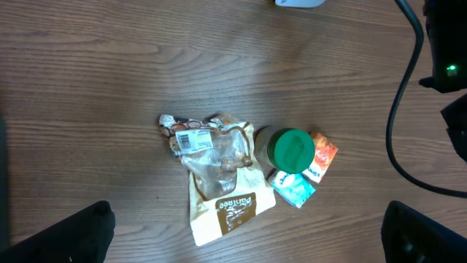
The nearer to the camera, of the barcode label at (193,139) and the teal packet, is the barcode label.
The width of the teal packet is 5 cm.
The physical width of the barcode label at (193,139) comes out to 5 cm.
